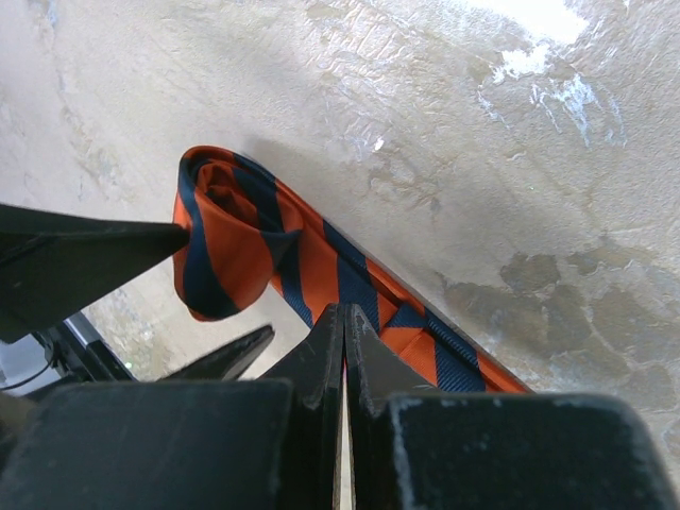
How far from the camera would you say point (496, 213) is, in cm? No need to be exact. roughly 15 centimetres
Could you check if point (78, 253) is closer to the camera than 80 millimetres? nope
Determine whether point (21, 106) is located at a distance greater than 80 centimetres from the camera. nope
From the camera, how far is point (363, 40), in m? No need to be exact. roughly 0.16 metres
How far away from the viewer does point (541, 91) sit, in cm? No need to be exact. roughly 13 centimetres
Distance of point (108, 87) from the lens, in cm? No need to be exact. roughly 27 centimetres
